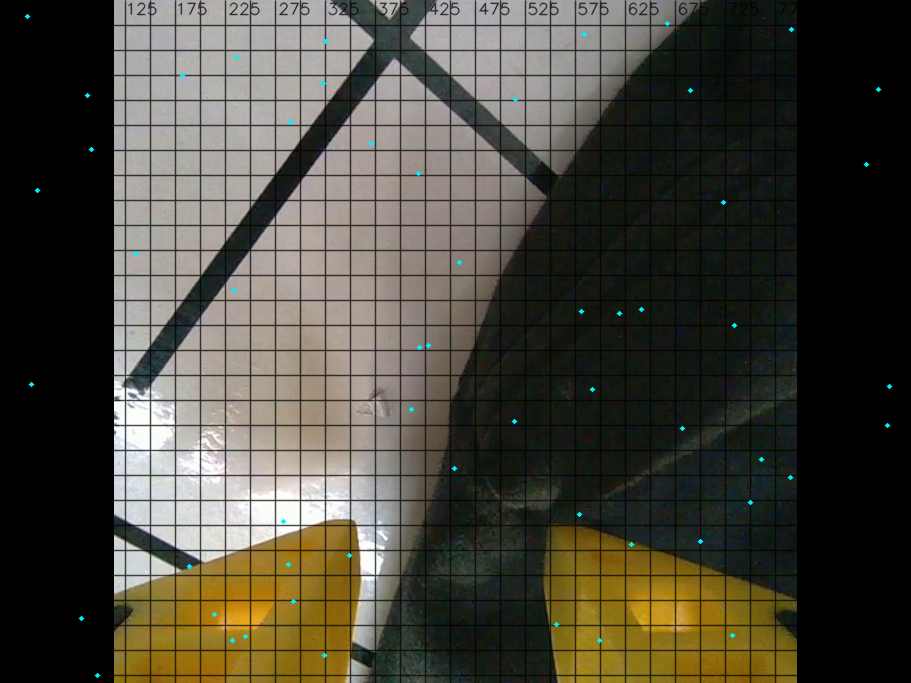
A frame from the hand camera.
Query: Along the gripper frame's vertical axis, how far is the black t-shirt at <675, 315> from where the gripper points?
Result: Up: 0.035 meters
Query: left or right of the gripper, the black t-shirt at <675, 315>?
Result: Right
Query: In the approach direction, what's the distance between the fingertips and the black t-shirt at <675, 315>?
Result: 0.017 meters
